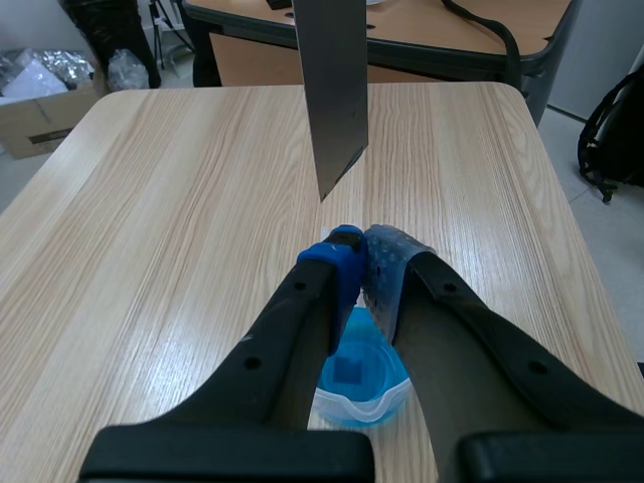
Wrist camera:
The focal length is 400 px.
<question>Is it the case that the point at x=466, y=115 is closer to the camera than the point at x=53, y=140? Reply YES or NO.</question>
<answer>YES</answer>
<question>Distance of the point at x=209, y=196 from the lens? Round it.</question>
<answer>43 cm</answer>
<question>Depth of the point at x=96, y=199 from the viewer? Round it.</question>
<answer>44 cm</answer>
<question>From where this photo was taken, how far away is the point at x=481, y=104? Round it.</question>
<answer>51 cm</answer>
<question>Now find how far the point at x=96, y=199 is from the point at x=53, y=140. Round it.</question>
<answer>149 cm</answer>
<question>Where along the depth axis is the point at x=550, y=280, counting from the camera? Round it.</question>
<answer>33 cm</answer>
